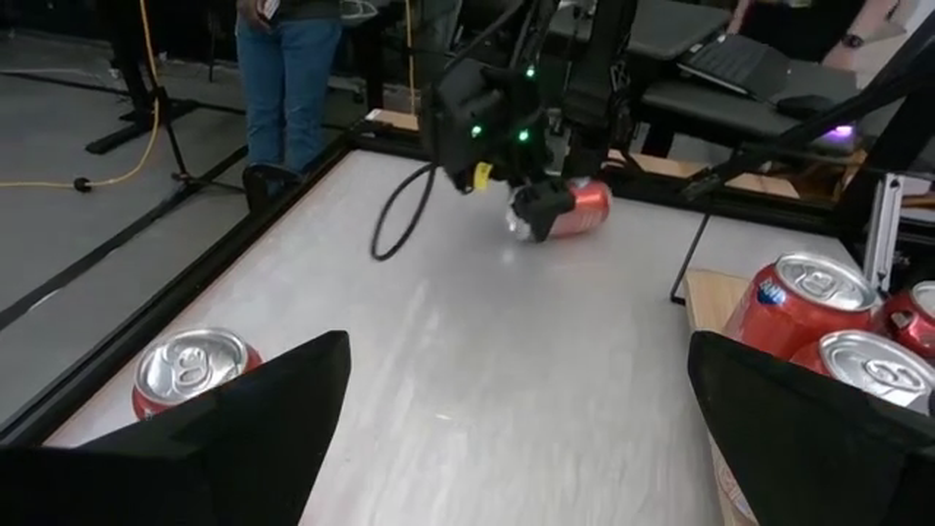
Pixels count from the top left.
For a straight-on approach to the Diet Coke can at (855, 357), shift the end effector 175 mm to the right and 62 mm down.
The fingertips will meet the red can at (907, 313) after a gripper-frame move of 243 mm to the right, 63 mm down and 151 mm forward.
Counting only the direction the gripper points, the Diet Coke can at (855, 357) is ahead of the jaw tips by 101 mm.
